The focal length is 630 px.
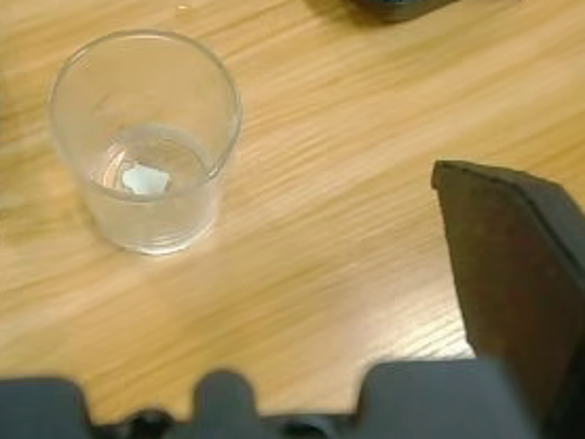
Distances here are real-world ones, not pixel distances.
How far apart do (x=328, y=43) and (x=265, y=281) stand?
13.8 centimetres

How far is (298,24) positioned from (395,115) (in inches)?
2.87

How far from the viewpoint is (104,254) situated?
0.292 metres

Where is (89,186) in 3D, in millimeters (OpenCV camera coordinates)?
(-77, -13, 230)

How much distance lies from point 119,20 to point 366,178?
157 mm

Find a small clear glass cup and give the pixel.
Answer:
[144,140]

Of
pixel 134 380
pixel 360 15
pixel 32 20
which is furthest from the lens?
pixel 360 15

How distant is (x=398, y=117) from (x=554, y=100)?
86mm

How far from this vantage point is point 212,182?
25.1 centimetres

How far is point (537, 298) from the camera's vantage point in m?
0.095

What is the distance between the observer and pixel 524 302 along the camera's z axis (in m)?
0.098

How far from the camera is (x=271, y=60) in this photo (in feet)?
1.118

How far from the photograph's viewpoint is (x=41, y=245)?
28.7 cm

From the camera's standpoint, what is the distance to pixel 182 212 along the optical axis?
25.7 cm

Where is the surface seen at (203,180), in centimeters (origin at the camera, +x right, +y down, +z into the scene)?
(-3.4, -1.5, 24.2)

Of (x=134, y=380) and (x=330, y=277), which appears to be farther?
(x=330, y=277)

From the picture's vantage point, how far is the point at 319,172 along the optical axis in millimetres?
324

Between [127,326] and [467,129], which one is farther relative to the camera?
[467,129]
